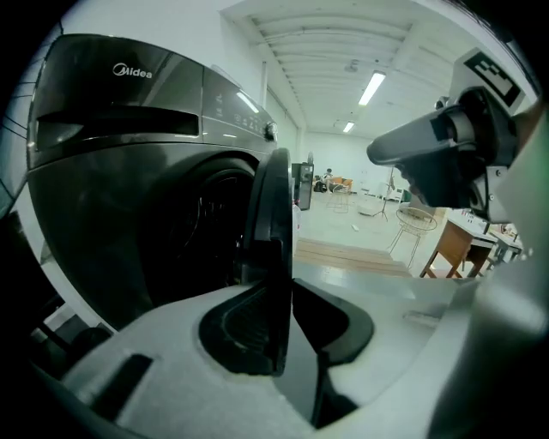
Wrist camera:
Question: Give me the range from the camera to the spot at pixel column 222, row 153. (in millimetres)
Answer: Close to 197 millimetres.

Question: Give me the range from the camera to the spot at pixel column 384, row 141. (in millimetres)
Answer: Close to 86 millimetres.

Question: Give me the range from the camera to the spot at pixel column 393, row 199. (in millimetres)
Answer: Close to 4765 millimetres.

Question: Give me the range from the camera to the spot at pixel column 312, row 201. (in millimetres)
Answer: Close to 3675 millimetres.

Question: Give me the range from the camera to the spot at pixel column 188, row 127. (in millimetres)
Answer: Close to 130 millimetres.

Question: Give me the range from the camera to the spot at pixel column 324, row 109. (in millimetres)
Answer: Close to 3117 millimetres.

